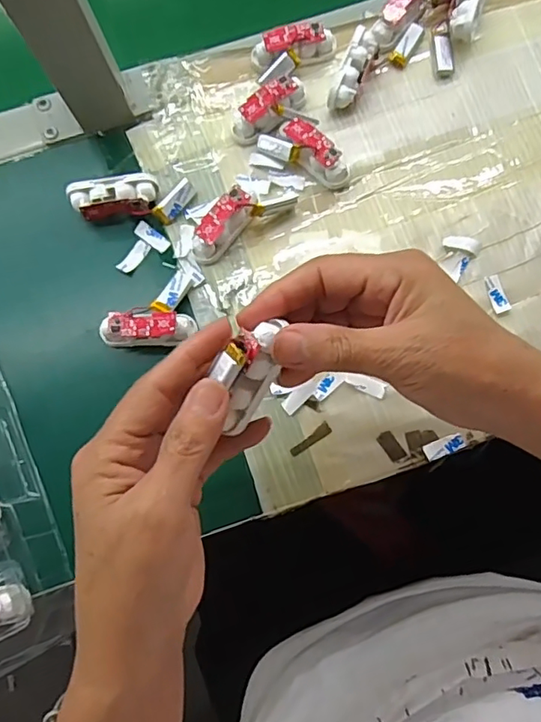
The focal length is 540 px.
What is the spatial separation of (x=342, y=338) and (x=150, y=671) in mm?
163

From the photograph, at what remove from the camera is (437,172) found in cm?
38.2

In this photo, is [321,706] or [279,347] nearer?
[279,347]

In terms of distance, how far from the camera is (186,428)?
23.1 cm

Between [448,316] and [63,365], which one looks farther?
[63,365]

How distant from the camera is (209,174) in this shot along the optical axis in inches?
15.46

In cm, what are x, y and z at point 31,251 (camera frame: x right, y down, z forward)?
(-17.1, -7.9, 39.5)

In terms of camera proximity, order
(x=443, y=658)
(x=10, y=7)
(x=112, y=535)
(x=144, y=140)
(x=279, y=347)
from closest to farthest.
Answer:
1. (x=112, y=535)
2. (x=279, y=347)
3. (x=10, y=7)
4. (x=443, y=658)
5. (x=144, y=140)

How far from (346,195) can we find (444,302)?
0.173 m

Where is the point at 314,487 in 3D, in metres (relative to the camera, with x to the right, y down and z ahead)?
(0.028, 0.080, 0.339)

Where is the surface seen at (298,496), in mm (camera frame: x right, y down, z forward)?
(18, 85, 339)

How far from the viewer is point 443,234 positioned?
0.370 metres

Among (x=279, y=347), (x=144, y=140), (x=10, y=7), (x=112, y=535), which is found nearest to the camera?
(x=112, y=535)

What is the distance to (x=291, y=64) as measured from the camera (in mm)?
393

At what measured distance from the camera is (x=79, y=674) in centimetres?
22.7

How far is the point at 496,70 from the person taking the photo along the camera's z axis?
396mm

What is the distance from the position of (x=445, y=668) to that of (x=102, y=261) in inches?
14.18

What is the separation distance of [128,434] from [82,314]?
0.560 ft

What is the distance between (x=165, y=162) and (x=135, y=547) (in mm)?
286

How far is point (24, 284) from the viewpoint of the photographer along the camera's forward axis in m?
0.387

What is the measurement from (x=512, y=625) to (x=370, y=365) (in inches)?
9.58

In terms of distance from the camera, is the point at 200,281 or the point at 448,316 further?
the point at 200,281

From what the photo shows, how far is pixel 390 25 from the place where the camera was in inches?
15.28
